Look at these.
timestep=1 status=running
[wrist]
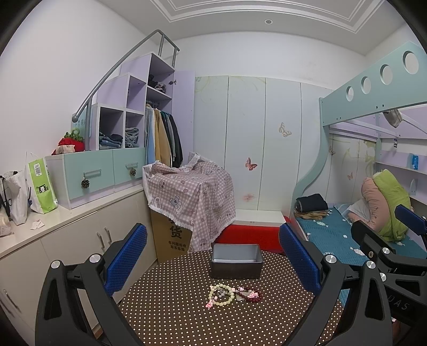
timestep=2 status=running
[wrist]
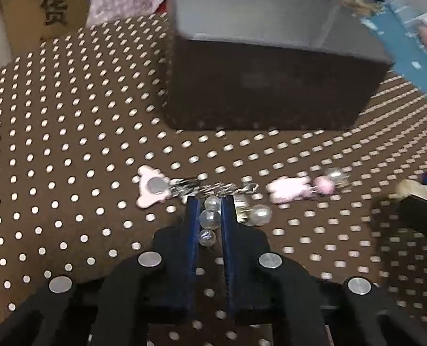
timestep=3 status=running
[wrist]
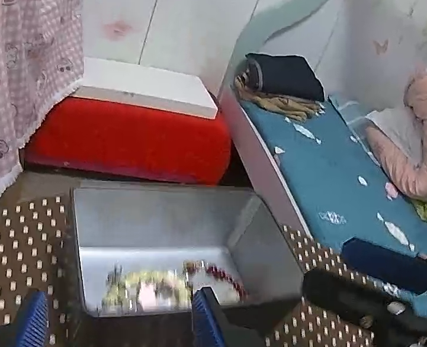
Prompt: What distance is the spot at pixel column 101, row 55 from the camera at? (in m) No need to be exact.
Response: Maybe 1.4 metres.

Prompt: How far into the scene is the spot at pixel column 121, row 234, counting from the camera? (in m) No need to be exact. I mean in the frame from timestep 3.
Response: Approximately 0.3 metres.

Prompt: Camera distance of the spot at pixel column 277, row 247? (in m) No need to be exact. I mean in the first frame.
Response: It's 1.4 metres away.

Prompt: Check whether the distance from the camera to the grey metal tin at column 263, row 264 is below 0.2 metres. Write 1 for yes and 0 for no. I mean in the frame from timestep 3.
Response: 0

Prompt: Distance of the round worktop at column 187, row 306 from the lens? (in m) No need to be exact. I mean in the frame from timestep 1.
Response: I'd estimate 0.3 metres.

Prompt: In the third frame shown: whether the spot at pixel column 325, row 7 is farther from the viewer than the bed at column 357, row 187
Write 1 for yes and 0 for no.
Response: 1

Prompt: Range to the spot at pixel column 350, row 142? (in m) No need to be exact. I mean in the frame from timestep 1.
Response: Close to 1.4 metres.

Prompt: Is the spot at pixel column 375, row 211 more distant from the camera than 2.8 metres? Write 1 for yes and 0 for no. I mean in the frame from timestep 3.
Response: 0

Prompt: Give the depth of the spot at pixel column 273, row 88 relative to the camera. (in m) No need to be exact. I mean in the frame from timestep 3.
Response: Somewhere near 1.4 metres.

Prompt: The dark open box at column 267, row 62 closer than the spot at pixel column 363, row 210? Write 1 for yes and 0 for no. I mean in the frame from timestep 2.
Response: 1

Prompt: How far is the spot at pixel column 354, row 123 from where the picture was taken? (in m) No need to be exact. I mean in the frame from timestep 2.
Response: About 0.2 metres.

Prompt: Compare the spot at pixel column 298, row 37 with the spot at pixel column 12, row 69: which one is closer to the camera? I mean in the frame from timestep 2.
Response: Should be the spot at pixel column 298, row 37.

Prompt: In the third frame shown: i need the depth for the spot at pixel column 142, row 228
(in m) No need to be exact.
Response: 0.3 metres, roughly.

